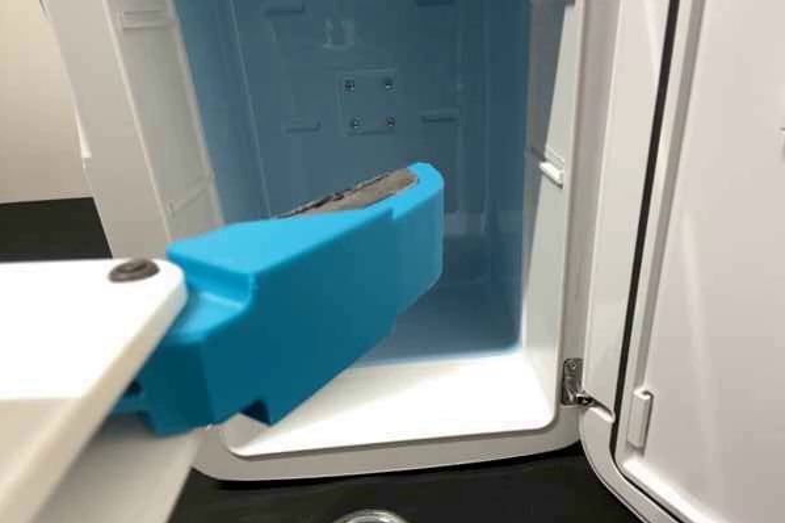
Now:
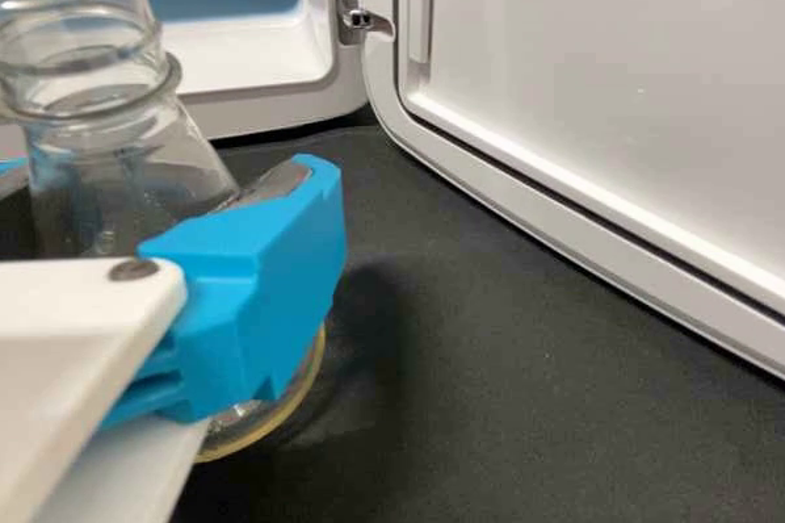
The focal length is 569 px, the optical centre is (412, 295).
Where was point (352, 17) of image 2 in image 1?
[576, 397]
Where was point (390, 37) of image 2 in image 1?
[610, 418]
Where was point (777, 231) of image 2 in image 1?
out of view
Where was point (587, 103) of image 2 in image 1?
out of view
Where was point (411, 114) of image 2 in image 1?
[624, 476]
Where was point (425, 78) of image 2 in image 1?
[640, 454]
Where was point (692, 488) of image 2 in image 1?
out of view
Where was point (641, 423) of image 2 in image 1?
out of view
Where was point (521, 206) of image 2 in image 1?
out of view
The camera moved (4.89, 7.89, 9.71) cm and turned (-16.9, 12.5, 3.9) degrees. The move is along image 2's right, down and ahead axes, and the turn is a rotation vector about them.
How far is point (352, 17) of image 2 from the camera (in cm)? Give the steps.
Same point in image 1: (576, 397)
Lens distortion: small
Corrected for the turn = (576, 397) rotated by (16.9, -12.5, -3.9) degrees = (447, 220)
Disparity in y = 220 - 17 = 203 px
Pixels from centre = 220 - 295 = -75 px
Depth = (focal length * move down - pixels from centre * move ahead) / disparity = (569 * 7.89 - (-75) * 9.71) / 203 = (4489.41 - (-728.25)) / 203 = 5217.66 / 203 = 25.7 cm
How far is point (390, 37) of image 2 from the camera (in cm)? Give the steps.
Same point in image 1: (610, 418)
Lens distortion: small
Corrected for the turn = (610, 418) rotated by (16.9, -12.5, -3.9) degrees = (478, 237)
Disparity in y = 237 - 37 = 200 px
Pixels from centre = 237 - 295 = -58 px
Depth = (focal length * move down - pixels from centre * move ahead) / disparity = (569 * 7.89 - (-58) * 9.71) / 200 = (4489.41 - (-563.18)) / 200 = 5052.59 / 200 = 25.3 cm
